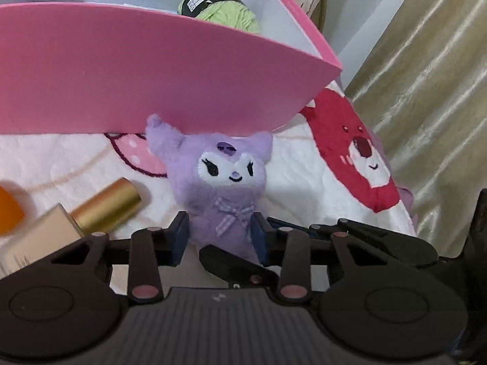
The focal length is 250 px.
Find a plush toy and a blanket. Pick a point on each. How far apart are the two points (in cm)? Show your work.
Plush toy: pixel (220, 184), depth ≈ 16.2 cm
Blanket: pixel (300, 187), depth ≈ 23.8 cm
Difference in the image plane ≈ 7.9 cm
Depth difference = 23.8 - 16.2 = 7.6 cm
Total distance = √(difference in the image plane² + depth difference²) = √(7.9² + 7.6²) = 11.0 cm
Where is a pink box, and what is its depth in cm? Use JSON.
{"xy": [134, 86], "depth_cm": 14.3}
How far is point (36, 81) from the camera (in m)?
0.11
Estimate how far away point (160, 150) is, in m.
0.17
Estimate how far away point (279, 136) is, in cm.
26.0
